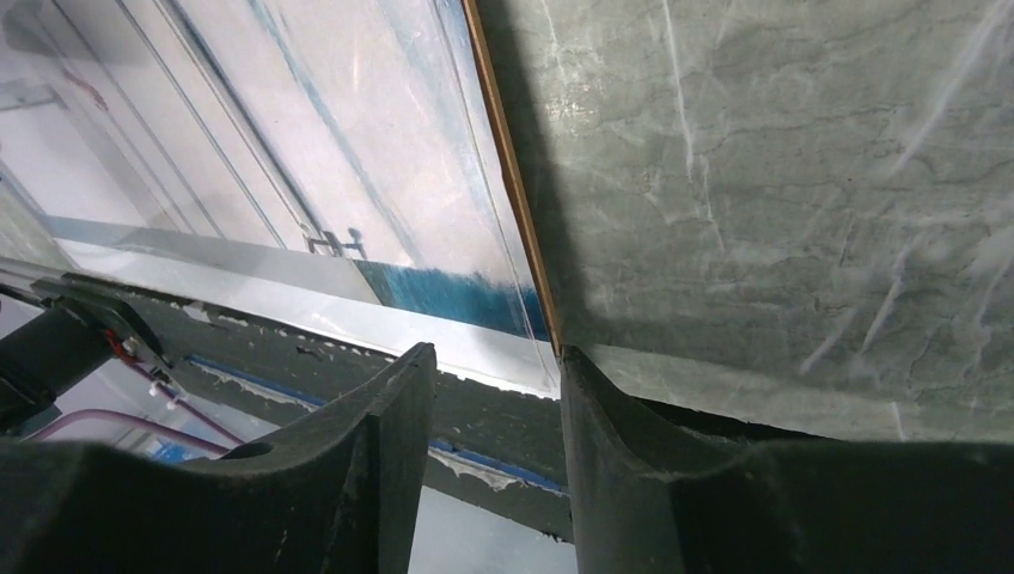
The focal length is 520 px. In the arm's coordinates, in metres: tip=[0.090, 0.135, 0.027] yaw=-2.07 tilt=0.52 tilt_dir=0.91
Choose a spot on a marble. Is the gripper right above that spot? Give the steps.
Marble: at (762, 140)
Spot straight below the gripper: (522, 316)
Offset right in the picture ≈ 0.047 m
Offset up in the picture ≈ 0.070 m
Picture right, in the arm's axes = (cos(yaw), sin(yaw)) = (cos(-2.07), sin(-2.07)) = (-0.479, -0.878)
Picture up, in the arm's axes = (-sin(yaw), cos(yaw)) = (0.878, -0.479)
Move = offset right × picture right + offset up × picture up = 0.047 × (-0.479, -0.878) + 0.070 × (0.878, -0.479) = (0.039, -0.075) m
New position = tip + move = (0.090, 0.135) + (0.039, -0.075) = (0.129, 0.060) m
Length of the move = √(0.039² + (-0.075)²) = 0.085 m
Lined up (within 0.02 m)? 0.085 ≥ 0.02, so no
